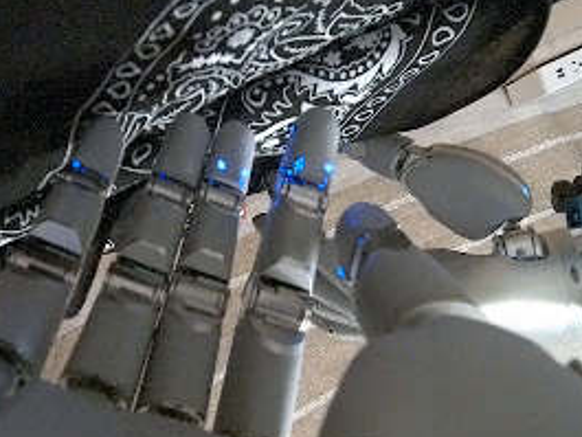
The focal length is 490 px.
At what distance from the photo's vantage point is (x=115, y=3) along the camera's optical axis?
0.120 meters

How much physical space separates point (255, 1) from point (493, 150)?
2.817ft

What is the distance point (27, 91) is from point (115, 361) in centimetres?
8.2

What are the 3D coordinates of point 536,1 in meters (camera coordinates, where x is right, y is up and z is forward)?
(0.098, 0.079, 0.229)

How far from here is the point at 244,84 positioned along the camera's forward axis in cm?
21.4

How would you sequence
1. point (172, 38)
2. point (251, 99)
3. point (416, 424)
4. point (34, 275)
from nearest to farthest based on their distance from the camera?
1. point (416, 424)
2. point (34, 275)
3. point (172, 38)
4. point (251, 99)

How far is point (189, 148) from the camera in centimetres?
13.2

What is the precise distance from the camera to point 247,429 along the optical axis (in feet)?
0.290

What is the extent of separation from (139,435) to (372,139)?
0.247 metres

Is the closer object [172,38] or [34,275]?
[34,275]

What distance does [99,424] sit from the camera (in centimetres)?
6.4

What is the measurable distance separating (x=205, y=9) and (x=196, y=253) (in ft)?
0.226

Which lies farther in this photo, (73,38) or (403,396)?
(73,38)

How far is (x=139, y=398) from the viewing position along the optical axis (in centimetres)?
9.2

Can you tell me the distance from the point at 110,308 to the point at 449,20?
19.1 centimetres

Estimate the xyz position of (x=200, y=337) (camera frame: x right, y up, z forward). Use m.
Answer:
(-0.020, -0.024, 0.102)

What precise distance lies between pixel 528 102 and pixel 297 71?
2.770 ft

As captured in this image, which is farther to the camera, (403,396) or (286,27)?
(286,27)

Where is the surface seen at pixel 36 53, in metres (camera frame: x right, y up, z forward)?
(-0.064, 0.037, 0.121)

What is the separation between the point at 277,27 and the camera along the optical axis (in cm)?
17.8

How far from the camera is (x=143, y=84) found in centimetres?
16.6

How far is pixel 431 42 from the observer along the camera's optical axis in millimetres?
233

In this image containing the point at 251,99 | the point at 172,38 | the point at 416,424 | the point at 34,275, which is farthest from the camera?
the point at 251,99
